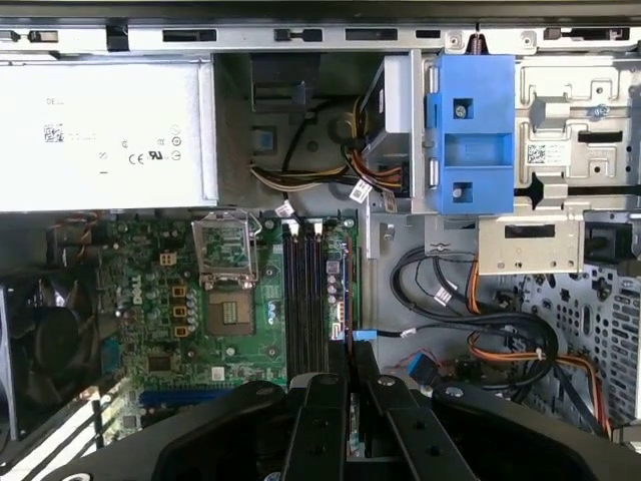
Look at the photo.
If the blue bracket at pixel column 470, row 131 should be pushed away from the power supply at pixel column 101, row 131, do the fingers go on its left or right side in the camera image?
left

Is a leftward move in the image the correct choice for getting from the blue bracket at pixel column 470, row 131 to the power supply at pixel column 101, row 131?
yes

